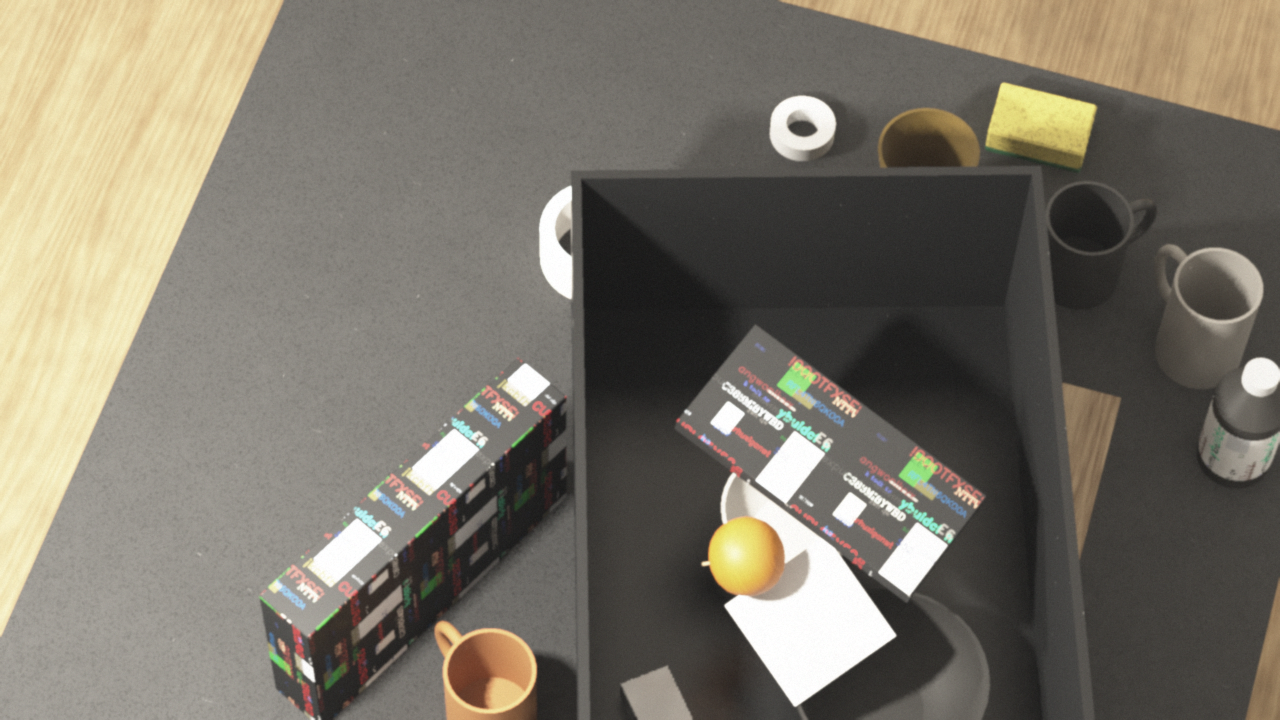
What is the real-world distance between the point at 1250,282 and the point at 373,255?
0.787m

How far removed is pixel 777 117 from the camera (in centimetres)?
318.3

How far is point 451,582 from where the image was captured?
9.543ft

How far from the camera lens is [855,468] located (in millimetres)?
2845

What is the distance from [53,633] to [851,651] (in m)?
0.682

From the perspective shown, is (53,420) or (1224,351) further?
(53,420)

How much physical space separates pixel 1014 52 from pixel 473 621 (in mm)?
1554

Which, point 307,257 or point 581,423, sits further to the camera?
point 307,257

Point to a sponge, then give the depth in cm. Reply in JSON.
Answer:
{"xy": [1040, 127], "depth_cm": 316.6}

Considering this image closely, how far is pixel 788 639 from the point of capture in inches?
111.72

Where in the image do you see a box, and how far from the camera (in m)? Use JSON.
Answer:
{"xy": [417, 543], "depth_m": 2.790}

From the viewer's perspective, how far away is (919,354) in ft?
10.093

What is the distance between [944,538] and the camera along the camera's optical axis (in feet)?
9.289

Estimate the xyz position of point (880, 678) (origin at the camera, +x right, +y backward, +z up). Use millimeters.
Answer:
(204, -2911, -270)

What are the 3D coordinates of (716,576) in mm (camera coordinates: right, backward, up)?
(63, -2812, -177)

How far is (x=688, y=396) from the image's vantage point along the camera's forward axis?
305.1cm

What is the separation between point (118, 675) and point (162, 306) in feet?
1.198

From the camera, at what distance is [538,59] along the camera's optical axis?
3.234 m

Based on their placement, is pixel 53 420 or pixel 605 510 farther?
pixel 53 420
